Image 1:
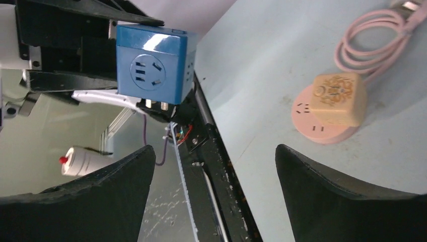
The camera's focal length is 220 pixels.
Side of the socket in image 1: right.
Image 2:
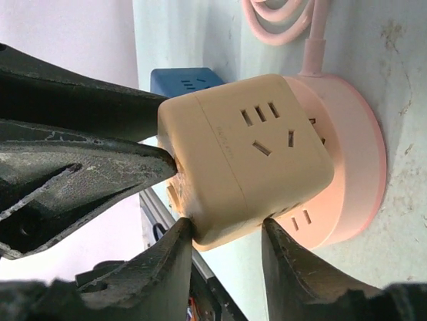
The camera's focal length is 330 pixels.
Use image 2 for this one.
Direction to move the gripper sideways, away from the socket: left.
